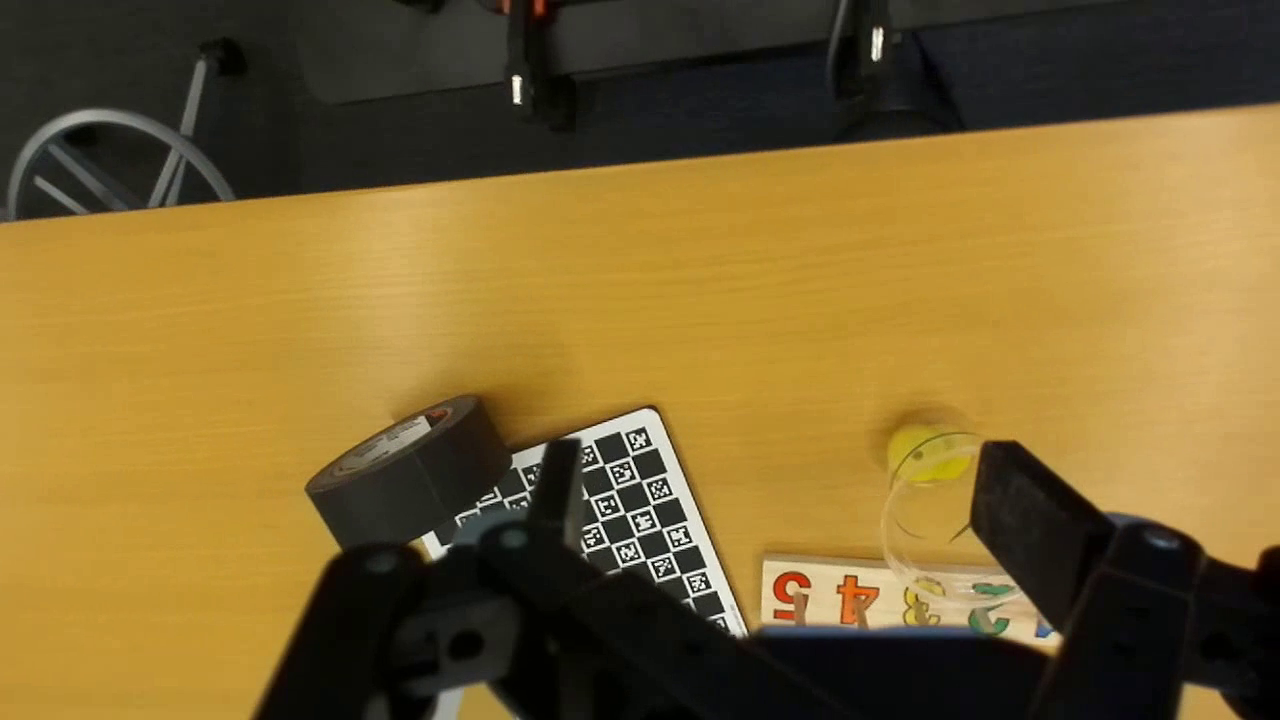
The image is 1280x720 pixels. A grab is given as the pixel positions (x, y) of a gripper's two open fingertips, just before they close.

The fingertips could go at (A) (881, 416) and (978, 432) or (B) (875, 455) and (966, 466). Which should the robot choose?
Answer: B

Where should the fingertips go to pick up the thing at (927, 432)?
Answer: [[873, 454], [968, 467]]

